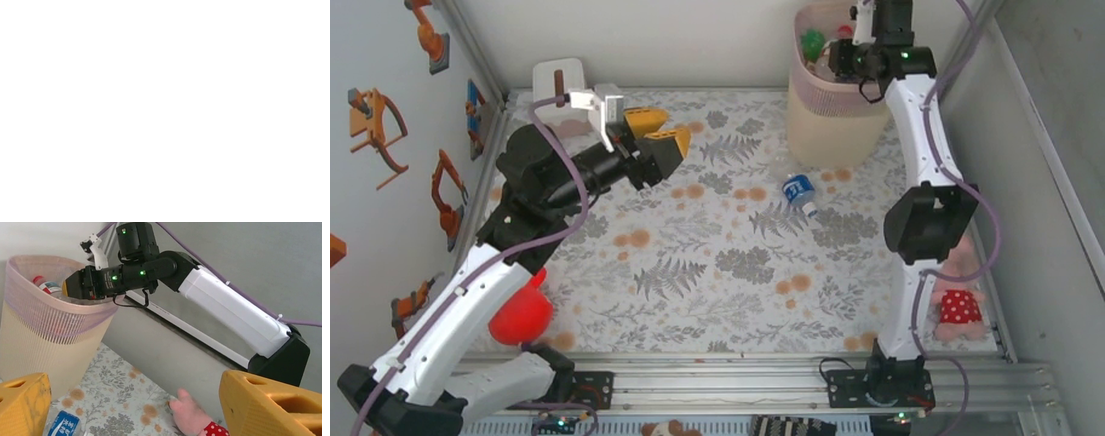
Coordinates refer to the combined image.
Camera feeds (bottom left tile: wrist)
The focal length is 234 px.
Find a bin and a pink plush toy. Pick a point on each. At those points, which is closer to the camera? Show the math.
Bin: pixel (44, 332), depth ≈ 46.0 cm
Pink plush toy: pixel (198, 417), depth ≈ 62.5 cm
Compare the depths: 46.0 < 62.5
Closer: bin
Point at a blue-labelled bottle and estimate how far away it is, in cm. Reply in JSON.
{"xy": [64, 426], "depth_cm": 47.3}
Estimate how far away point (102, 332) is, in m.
0.568
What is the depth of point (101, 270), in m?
0.473
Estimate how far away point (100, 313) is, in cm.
48.6
